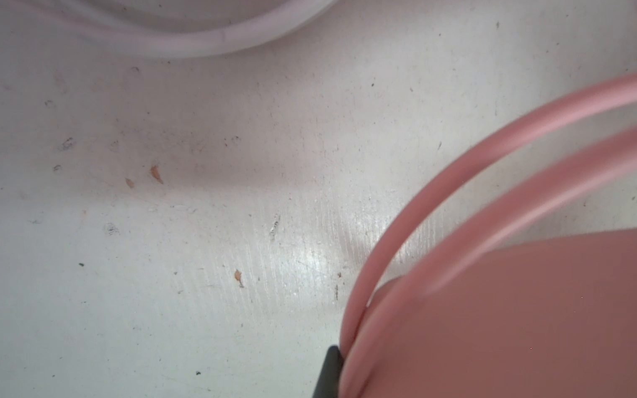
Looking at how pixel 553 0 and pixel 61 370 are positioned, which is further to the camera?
pixel 61 370

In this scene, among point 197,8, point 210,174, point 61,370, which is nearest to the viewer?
point 197,8

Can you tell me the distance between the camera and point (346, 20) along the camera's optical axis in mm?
125

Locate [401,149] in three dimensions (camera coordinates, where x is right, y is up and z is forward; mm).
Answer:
(45, 24, 145)

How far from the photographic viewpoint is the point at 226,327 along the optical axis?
170 mm

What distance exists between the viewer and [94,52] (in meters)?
0.124

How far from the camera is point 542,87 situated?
0.140 meters

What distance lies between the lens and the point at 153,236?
0.150 meters

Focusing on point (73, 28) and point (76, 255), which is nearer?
point (73, 28)

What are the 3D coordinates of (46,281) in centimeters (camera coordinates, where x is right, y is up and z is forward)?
(-13.3, -3.8, 15.3)

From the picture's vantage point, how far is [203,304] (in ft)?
0.538

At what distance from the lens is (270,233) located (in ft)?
0.505

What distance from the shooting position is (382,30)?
12.8 cm

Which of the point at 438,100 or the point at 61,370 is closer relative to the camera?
the point at 438,100

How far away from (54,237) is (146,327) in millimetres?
61

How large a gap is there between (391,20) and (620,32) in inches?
4.98

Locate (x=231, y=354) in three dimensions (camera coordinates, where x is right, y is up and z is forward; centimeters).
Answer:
(-5.2, -8.9, 17.6)

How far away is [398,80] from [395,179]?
0.154 feet

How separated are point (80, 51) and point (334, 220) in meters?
0.127

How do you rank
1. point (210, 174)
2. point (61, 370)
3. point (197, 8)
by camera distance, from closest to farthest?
point (197, 8), point (210, 174), point (61, 370)

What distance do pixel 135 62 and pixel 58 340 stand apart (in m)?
0.143

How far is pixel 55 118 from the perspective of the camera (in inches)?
5.16

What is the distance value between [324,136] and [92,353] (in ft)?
0.558
